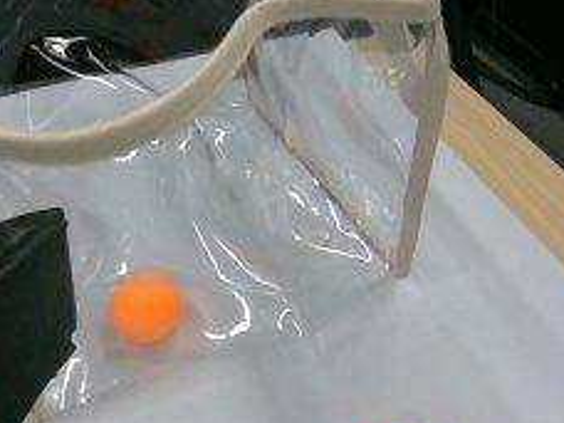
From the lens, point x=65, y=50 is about 38.8 centimetres away.
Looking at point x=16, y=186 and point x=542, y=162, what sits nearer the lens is point x=16, y=186.
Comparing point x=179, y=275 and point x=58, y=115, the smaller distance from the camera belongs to point x=179, y=275.
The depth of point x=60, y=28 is 37.6 centimetres.
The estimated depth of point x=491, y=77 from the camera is 153.9 centimetres.
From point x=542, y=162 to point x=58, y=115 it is 41.1 centimetres.
